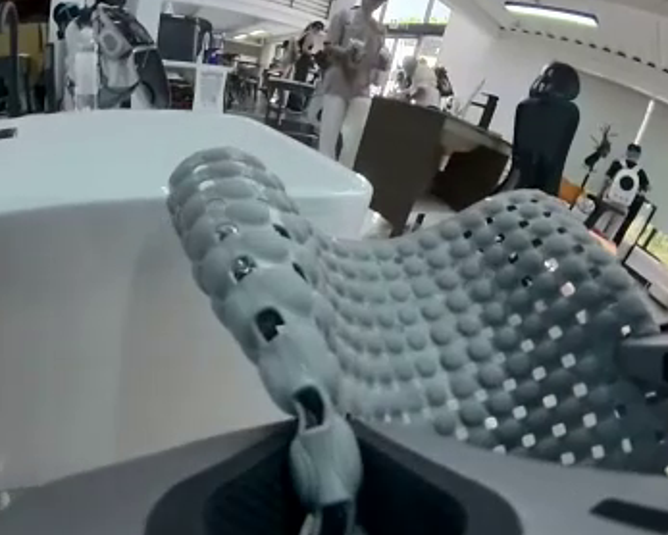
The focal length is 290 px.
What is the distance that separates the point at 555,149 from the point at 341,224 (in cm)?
124.0

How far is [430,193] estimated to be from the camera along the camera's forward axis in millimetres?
1986

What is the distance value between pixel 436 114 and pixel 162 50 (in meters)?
2.871

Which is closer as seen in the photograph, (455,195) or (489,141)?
(489,141)

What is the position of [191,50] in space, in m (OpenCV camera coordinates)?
(-1.470, -2.286, 2.462)

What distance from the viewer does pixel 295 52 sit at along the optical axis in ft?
13.667

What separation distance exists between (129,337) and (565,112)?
61.03 inches

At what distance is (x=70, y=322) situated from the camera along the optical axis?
0.243 meters

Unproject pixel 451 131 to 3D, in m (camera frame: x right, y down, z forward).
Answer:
(0.510, -0.592, 1.157)

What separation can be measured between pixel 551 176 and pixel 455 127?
19.04 inches

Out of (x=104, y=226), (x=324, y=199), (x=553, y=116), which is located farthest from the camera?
(x=553, y=116)

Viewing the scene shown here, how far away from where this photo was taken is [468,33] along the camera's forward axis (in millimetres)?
4503

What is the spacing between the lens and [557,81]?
1.000 metres

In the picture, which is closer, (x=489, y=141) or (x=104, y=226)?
(x=104, y=226)

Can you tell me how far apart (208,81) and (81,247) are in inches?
29.14

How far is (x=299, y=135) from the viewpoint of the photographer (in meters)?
3.554

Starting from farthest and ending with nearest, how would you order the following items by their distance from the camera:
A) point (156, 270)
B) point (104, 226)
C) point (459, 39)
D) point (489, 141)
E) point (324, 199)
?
point (459, 39) > point (489, 141) > point (324, 199) > point (156, 270) > point (104, 226)

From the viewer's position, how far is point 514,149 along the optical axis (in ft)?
4.326

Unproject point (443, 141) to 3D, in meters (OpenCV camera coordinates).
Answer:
(0.520, -0.600, 1.279)

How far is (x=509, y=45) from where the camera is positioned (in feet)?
13.176

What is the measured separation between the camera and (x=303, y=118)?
3.603 meters

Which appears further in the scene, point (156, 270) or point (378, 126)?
point (378, 126)

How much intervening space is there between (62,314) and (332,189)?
0.341m
